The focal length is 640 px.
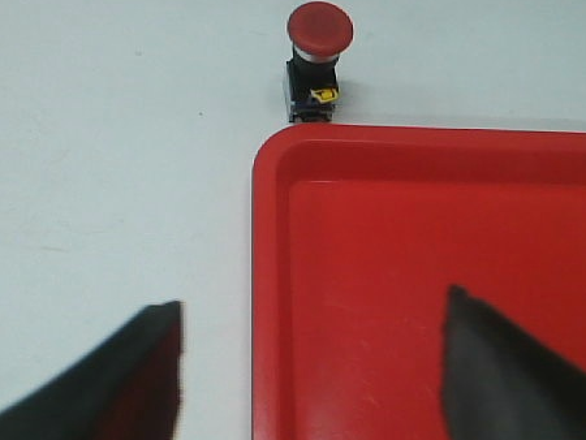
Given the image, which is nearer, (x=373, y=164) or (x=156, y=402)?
(x=156, y=402)

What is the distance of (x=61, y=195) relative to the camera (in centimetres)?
38.6

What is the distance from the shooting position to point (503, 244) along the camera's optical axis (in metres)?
0.398

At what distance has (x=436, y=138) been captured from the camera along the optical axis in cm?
39.2

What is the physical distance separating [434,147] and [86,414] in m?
0.338

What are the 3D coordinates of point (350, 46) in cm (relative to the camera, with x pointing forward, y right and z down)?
(46.0, 4.2, -12.7)

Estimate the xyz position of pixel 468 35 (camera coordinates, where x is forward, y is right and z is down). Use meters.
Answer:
(0.476, 0.132, -0.139)

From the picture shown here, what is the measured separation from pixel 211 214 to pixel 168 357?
0.288 metres

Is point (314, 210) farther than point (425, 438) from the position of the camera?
Yes

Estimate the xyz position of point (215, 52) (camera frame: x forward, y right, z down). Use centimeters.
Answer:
(44.4, -5.4, -11.7)

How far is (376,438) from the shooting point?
340 mm

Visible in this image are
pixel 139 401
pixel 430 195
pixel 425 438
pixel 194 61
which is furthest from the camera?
pixel 194 61

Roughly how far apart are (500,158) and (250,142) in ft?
0.524

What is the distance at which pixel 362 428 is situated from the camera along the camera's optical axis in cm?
34.1

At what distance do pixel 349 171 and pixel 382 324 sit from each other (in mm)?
98

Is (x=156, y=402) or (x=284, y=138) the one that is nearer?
(x=156, y=402)

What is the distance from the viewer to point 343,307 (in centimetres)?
36.8

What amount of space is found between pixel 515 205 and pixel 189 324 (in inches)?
8.65

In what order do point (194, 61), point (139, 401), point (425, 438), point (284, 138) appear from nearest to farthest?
1. point (139, 401)
2. point (425, 438)
3. point (284, 138)
4. point (194, 61)

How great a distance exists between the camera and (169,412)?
106mm

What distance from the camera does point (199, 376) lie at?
347 millimetres

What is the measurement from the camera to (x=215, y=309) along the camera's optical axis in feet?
1.192

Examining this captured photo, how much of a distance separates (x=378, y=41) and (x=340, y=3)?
0.144 ft
